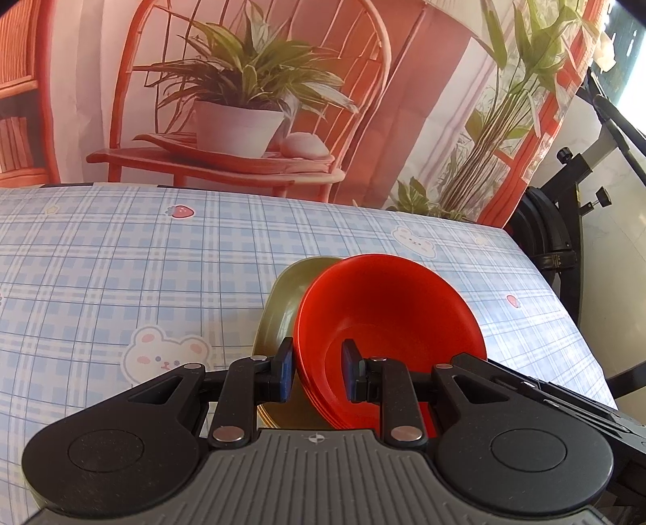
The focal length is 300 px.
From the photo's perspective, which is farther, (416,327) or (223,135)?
(223,135)

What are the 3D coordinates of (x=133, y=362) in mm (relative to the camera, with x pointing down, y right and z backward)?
(62, -128, -176)

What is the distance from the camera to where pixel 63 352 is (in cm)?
15.6

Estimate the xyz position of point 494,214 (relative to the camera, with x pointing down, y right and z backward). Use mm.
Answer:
(-154, 472, -687)

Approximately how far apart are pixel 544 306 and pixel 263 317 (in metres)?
0.46

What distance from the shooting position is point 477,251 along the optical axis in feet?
1.41

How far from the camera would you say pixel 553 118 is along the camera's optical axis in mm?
487

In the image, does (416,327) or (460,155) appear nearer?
(416,327)

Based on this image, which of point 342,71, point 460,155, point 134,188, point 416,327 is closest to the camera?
point 416,327

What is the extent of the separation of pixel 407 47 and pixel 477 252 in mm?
347

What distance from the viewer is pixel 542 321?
1.185 ft

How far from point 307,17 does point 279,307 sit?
38.8cm

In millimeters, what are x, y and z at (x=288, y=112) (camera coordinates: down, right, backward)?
(-249, -42, -420)

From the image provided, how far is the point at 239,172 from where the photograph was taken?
47.0cm

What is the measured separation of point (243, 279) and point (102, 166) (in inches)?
14.72

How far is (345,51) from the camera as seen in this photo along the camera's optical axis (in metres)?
0.35

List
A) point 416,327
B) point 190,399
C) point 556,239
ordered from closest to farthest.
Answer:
1. point 190,399
2. point 416,327
3. point 556,239

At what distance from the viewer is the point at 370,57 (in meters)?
0.37

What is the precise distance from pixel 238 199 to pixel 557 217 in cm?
82.2

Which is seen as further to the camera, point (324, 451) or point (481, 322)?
point (481, 322)

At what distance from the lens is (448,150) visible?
0.54m

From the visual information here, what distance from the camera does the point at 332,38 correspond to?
0.34 m

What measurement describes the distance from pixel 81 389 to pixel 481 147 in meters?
0.73
